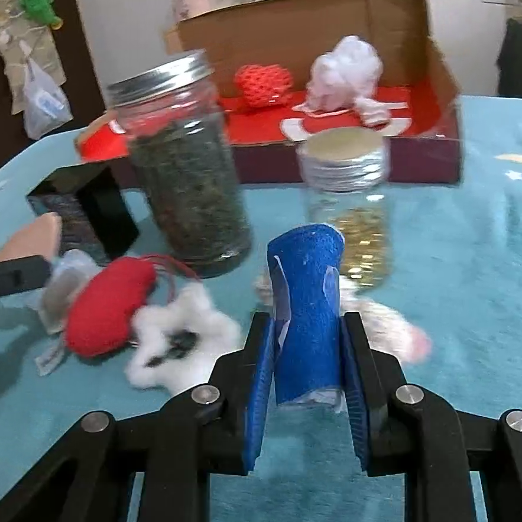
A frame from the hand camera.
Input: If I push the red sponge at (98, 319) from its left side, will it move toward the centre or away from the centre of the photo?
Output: toward the centre
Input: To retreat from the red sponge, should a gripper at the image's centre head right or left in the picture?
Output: right
